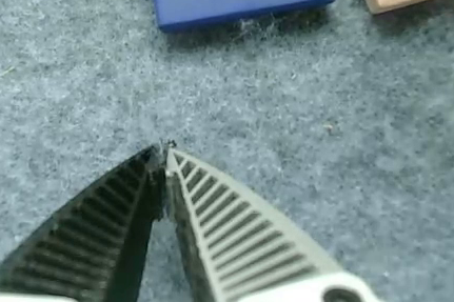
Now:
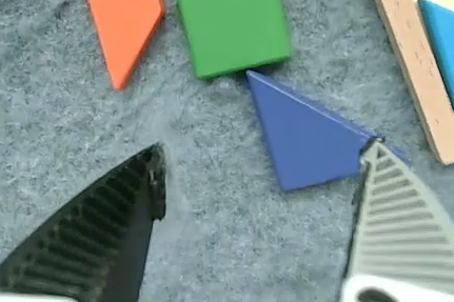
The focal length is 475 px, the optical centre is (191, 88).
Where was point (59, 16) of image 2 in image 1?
out of view
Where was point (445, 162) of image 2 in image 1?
[380, 6]
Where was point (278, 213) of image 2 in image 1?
[155, 77]
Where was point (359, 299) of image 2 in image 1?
on the gripper
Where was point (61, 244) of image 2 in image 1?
on the gripper
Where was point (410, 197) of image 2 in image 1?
on the gripper
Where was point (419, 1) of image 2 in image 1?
out of view
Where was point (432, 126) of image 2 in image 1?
out of view
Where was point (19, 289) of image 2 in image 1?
on the gripper
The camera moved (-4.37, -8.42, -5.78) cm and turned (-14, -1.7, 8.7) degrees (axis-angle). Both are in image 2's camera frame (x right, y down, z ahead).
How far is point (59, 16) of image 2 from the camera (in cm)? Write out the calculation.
Same point in image 1: out of view, so can't triangulate
Depth: about 18.4 cm
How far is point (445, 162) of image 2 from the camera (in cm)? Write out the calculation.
Same point in image 1: (380, 6)
Lens distortion: small
Without the rotation = (380, 6) rotated by (14, 1.7, -8.7) degrees = (388, -156)
Disparity in y = -156 - 162 = -318 px
Pixels from centre = -156 - 88 = -244 px
Depth = (focal length * move down - pixels from centre * move ahead) / disparity = (475 * (-8.42) - (-244) * (-5.78)) / (-318) = (-3999.5 - 1410.32) / (-318) = -5409.82 / (-318) = 17.0 cm
